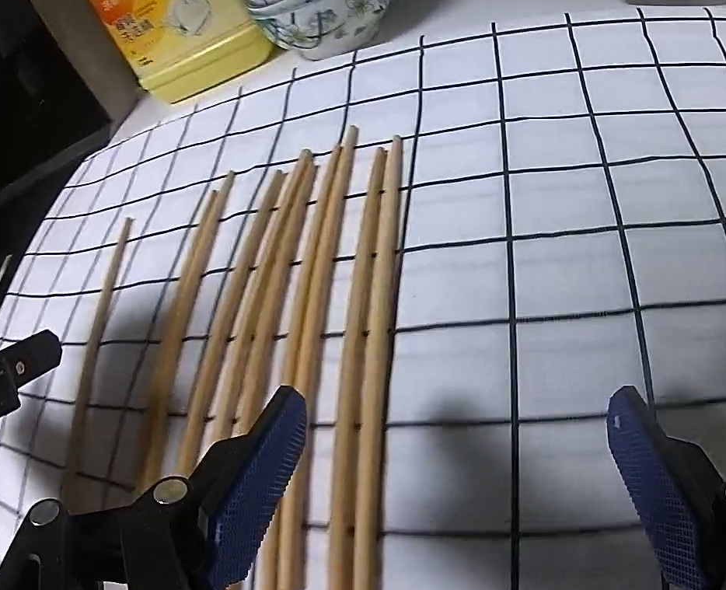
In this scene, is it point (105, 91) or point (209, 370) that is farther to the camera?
point (105, 91)

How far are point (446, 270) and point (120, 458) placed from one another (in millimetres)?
182

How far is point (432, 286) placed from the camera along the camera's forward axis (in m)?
0.19

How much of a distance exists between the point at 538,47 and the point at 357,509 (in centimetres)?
26.2

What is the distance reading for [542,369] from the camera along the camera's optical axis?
0.517 ft

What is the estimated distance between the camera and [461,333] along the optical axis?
17.8cm

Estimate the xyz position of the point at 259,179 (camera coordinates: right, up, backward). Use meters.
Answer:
(-0.064, 0.068, -0.279)

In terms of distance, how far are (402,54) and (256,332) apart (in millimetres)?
196

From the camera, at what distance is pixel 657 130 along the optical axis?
192 millimetres

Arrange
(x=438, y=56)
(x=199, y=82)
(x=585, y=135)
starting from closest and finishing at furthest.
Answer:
(x=585, y=135)
(x=438, y=56)
(x=199, y=82)

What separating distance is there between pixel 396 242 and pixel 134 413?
6.19 inches

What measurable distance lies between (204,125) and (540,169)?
25.3 cm

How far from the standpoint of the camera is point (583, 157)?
0.657 feet

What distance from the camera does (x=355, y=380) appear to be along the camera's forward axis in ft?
0.60

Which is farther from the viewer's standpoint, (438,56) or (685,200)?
(438,56)

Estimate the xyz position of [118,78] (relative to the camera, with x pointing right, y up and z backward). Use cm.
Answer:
(-28.5, 23.2, -44.5)

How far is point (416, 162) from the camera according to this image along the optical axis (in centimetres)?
23.7

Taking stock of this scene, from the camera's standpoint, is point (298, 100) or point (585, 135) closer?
point (585, 135)

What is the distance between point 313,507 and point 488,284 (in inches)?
4.29

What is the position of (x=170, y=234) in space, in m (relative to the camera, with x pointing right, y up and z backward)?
(-0.124, 0.037, -0.286)

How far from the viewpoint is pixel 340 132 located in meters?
0.28

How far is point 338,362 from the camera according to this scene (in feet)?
0.63

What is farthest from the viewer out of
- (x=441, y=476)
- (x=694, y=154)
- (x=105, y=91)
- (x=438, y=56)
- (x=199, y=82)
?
(x=105, y=91)
